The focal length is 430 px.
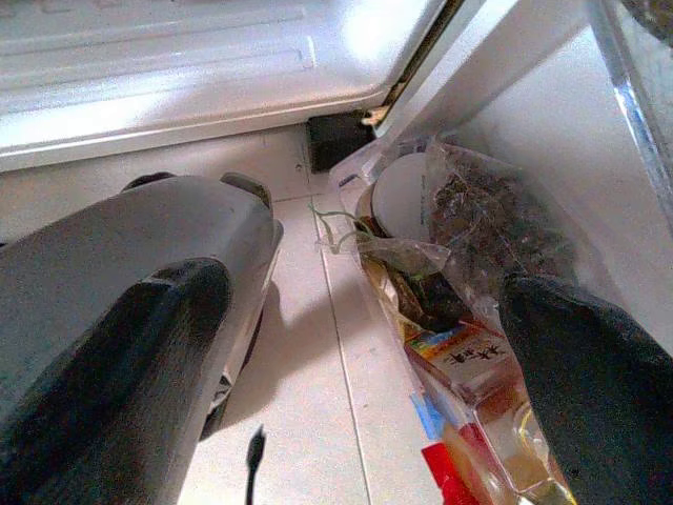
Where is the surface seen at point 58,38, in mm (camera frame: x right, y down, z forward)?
(-252, -189, 381)

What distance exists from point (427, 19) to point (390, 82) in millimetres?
123

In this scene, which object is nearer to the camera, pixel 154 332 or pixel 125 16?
pixel 154 332

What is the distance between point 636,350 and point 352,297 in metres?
0.473

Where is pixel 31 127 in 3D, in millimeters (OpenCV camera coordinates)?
(-323, -126, 443)

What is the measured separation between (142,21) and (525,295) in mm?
432

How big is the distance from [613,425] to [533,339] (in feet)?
0.078

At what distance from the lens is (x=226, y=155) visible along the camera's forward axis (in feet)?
1.599

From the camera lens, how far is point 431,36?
32.0 cm

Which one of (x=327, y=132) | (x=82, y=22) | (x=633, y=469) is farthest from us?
(x=327, y=132)

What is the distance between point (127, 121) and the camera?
1.526 ft

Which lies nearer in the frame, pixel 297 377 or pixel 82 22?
pixel 82 22

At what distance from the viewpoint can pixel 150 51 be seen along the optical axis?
39.5 cm

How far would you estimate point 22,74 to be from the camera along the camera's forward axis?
38.0cm

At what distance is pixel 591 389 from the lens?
72 mm

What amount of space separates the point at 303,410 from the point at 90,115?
0.418 meters

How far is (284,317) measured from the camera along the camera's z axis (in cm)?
52.8

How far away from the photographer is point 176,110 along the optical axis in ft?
1.539

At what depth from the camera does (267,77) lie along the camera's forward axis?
46.8 cm

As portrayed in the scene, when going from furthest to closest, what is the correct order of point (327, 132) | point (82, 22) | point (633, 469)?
point (327, 132) → point (82, 22) → point (633, 469)

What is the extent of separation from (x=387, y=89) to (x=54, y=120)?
1.161 ft

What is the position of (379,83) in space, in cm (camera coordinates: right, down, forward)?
(4.4, -17.1, 44.1)

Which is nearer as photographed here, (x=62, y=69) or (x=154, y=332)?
(x=154, y=332)
